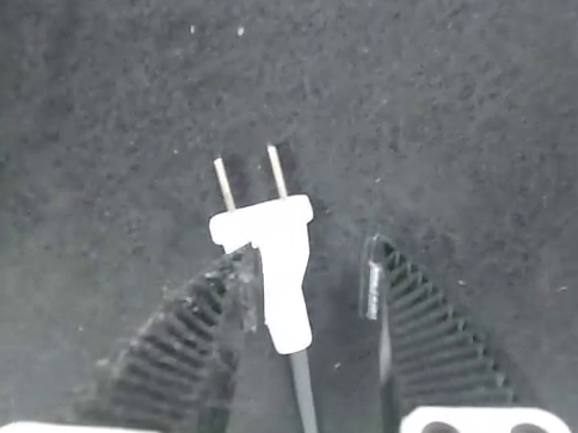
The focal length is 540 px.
Q: Tell me how far into the scene the white two-prong plug at (x=270, y=264) sits, measured from the camera. [cm]
A: Its depth is about 13.4 cm.
Q: Distance of the spot at pixel (x=271, y=116) relative to the white two-prong plug at (x=270, y=264)? [cm]
A: I'd say 3.6 cm.
Q: Tell me the distance from the viewpoint to the spot at pixel (x=157, y=345). [cm]
A: Roughly 9.6 cm.
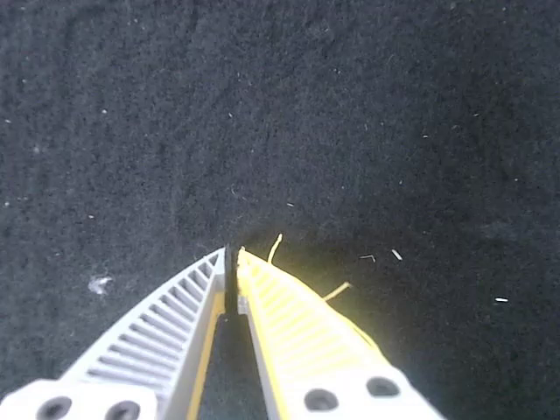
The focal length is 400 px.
Q: Tell me how far into the scene the spot at pixel (x=517, y=378) sits, measured from the camera. [cm]
A: Its depth is about 13.4 cm.
Q: Distance of the spot at pixel (x=45, y=352) relative to the black cloth at (x=289, y=115)? [cm]
A: I'd say 11.3 cm.
Q: Tell me the distance from the viewpoint to the black cloth at (x=289, y=115). [cm]
A: Roughly 13.7 cm.
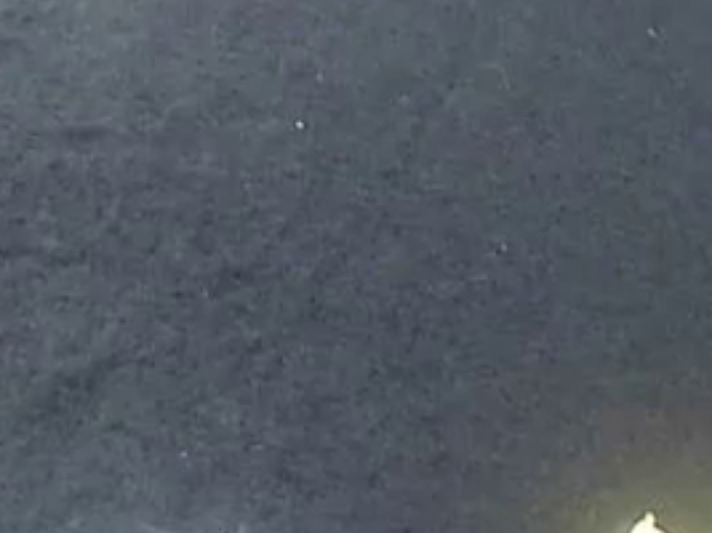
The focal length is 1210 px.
Q: Tell me how far into the scene the black felt table at (x=340, y=102) sits, measured from the camera. [cm]
A: Its depth is about 27.4 cm.
Q: Distance of the spot at pixel (x=358, y=371) relative to the black felt table at (x=340, y=102)? [cm]
A: I'd say 7.3 cm.
Q: Tell me the distance from the viewpoint to the spot at pixel (x=353, y=161). [cm]
A: Roughly 26.3 cm.
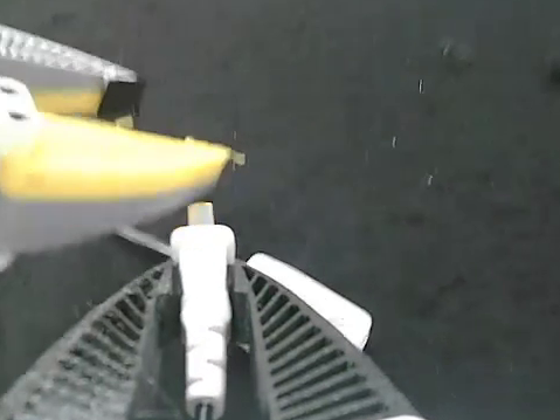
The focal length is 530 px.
Q: Tell me how far into the scene the spot at pixel (x=128, y=201) sits, measured from the camera. [cm]
A: Its depth is about 11.4 cm.
Q: Distance of the spot at pixel (x=477, y=353) relative to the plug at (x=202, y=330)? [cm]
A: I'd say 12.1 cm.
Q: Tell me the distance from the viewpoint to the plug at (x=202, y=330). [cm]
A: Roughly 11.4 cm.
